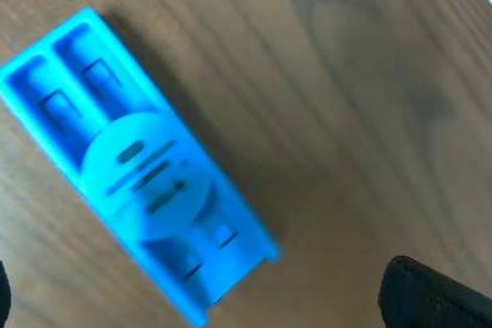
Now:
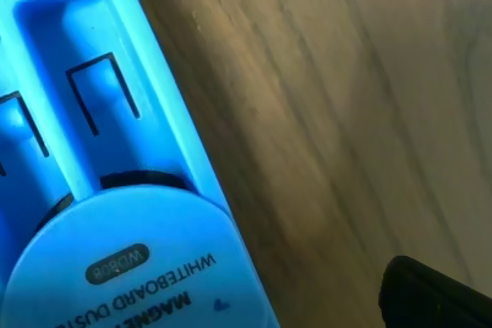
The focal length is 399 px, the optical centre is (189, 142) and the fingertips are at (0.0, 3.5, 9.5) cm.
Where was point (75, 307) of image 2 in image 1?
[115, 177]
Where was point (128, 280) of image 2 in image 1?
[137, 159]
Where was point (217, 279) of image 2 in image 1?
[179, 151]
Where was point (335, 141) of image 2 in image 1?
[240, 79]
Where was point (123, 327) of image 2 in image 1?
[141, 181]
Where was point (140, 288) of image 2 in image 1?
[144, 161]
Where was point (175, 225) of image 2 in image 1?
[152, 128]
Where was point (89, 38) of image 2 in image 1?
[88, 53]
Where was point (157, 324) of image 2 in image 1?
[156, 178]
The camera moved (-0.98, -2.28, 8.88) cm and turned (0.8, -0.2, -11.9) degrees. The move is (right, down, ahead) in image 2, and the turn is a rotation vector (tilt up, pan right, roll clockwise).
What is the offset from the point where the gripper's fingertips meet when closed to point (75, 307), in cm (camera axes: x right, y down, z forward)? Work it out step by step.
Match in image 1: (115, 177)
Lens distortion: small
Corrected for the turn = (115, 177) rotated by (-0.8, 0.2, 11.9) degrees = (110, 167)
Parallax in y = 167 − 307 = -140 px
Pixels from centre = 167 − 142 = 25 px
Depth = (focal length × move down − pixels from centre × move ahead) / parallax = (399 × (-2.28) − 25 × 8.88) / (-140) = (-909.72 − 222) / (-140) = -1131.72 / (-140) = 8.1 cm
Right of the camera = (x − centre x) × depth / focal length = (75 − 189) × 8.1 / 399 = -2.3 cm
Down from the camera = (y − centre y) × depth / focal length = (307 − 142) × 8.1 / 399 = 3.3 cm
Offset = (right, down, depth) − fingertips = (-2.3, 3.3, 8.1) − (0.0, 3.5, 9.5) = (-2.3, -0.2, -1.4) cm
Between the fingers? maybe
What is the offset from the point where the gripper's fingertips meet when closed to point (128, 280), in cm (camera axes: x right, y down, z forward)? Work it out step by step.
Match in image 1: (137, 159)
Lens distortion: small
Corrected for the turn = (137, 159) rotated by (-0.8, 0.2, 11.9) degrees = (135, 154)
Parallax in y = 154 − 280 = -126 px
Pixels from centre = 154 − 142 = 12 px
Depth = (focal length × move down − pixels from centre × move ahead) / parallax = (399 × (-2.28) − 12 × 8.88) / (-126) = (-909.72 − 106.56) / (-126) = -1016.28 / (-126) = 8.1 cm
Right of the camera = (x − centre x) × depth / focal length = (128 − 189) × 8.1 / 399 = -1.2 cm
Down from the camera = (y − centre y) × depth / focal length = (280 − 142) × 8.1 / 399 = 2.8 cm
Offset = (right, down, depth) − fingertips = (-1.2, 2.8, 8.1) − (0.0, 3.5, 9.5) = (-1.2, -0.7, -1.4) cm
Between the fingers? maybe
